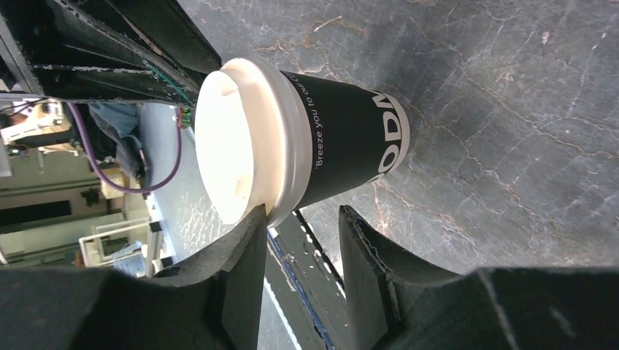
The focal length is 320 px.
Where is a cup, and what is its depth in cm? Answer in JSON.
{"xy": [301, 135], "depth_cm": 13.7}
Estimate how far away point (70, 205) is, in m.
4.58
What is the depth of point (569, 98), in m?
0.14
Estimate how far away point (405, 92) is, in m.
0.21
